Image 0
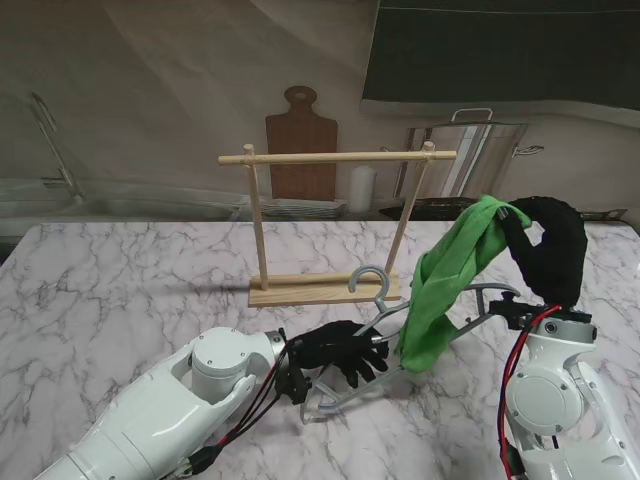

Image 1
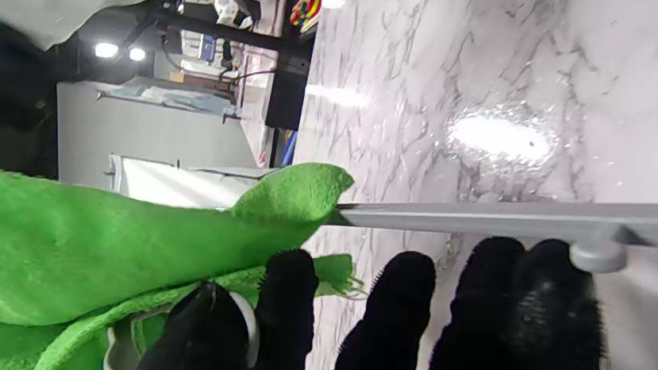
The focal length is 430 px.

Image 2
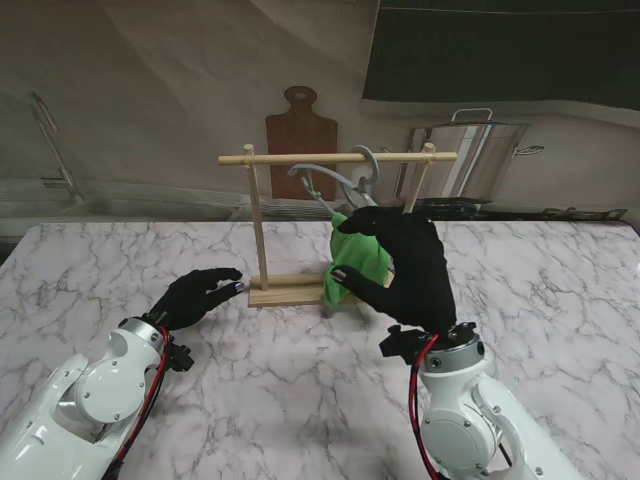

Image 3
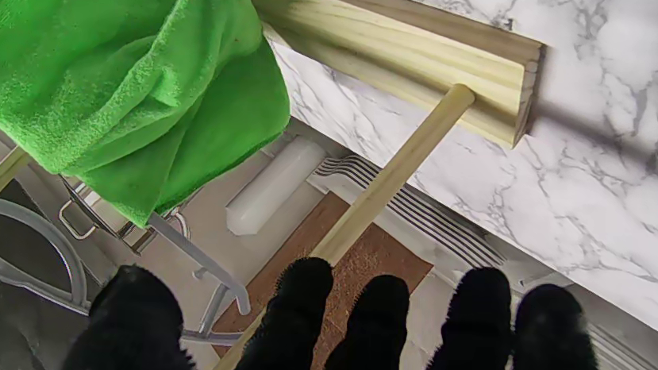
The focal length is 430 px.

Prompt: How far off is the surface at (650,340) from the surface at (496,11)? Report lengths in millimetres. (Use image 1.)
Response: Roughly 202 millimeters in a straight line.

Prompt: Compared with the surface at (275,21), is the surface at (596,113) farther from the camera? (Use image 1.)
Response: Nope

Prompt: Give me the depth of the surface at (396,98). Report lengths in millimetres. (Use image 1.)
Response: I'd say 406 millimeters.

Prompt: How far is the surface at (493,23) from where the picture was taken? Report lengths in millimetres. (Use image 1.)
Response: Around 278 millimeters.

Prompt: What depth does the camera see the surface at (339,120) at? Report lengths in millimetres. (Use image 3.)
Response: It's roughly 499 millimeters from the lens.

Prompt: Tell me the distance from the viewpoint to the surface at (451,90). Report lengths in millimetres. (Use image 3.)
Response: 266 millimeters, roughly.

